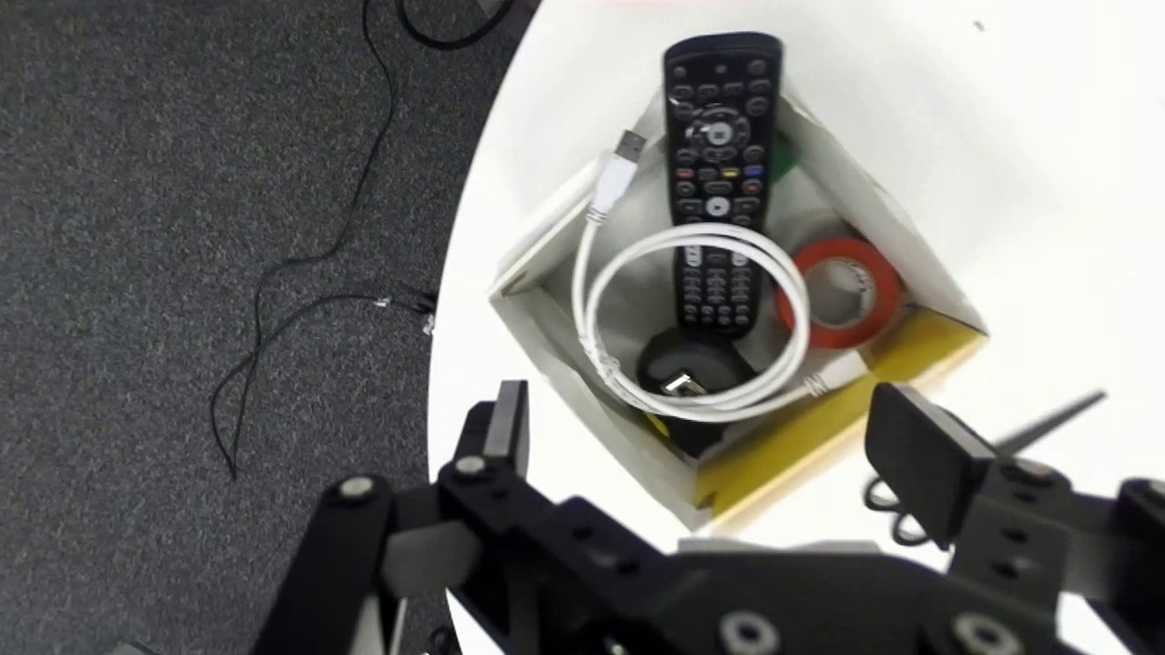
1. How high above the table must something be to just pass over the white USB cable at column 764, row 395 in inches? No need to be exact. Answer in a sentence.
It reaches 4 inches.
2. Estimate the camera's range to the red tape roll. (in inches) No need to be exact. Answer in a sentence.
That's 14 inches.
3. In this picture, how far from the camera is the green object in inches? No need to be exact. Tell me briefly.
About 14 inches.
